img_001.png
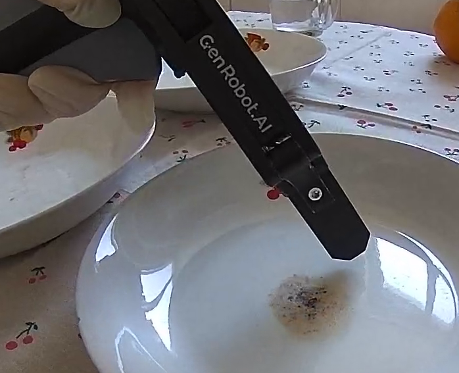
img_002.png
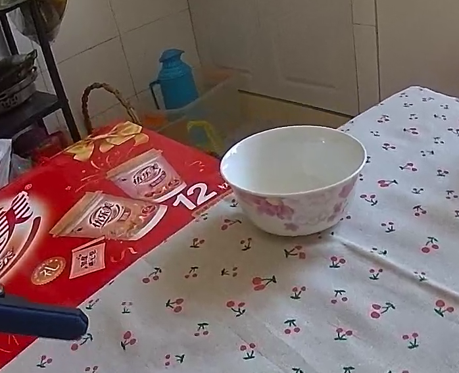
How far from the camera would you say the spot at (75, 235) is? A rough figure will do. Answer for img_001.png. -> Close to 26 cm.
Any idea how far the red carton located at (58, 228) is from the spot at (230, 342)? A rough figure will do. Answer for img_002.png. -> Looks like 30 cm.
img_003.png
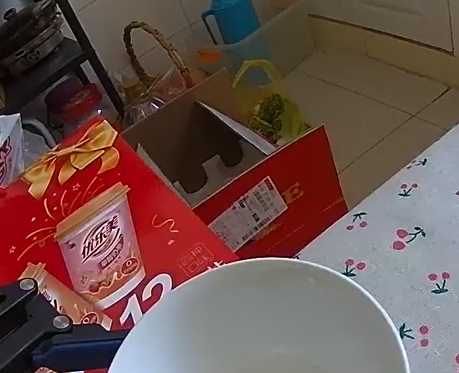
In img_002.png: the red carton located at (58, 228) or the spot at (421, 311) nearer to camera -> The spot at (421, 311), it seems.
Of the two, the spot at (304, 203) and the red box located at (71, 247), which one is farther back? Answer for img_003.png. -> the spot at (304, 203)
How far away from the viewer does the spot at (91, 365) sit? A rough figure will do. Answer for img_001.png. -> 18 cm from the camera.
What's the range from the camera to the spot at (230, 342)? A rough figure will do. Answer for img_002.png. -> Around 31 cm.
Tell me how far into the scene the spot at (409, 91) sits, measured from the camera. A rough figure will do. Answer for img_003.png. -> 129 cm.
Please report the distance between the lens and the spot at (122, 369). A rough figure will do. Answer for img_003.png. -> Depth: 16 cm.
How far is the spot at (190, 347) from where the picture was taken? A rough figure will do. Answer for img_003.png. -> That's 17 cm.
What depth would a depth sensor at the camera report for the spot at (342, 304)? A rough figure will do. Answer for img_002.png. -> 31 cm.
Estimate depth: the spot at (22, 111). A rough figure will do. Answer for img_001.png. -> It's roughly 17 cm from the lens.
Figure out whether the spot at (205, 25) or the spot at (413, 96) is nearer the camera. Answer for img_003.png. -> That would be the spot at (413, 96).
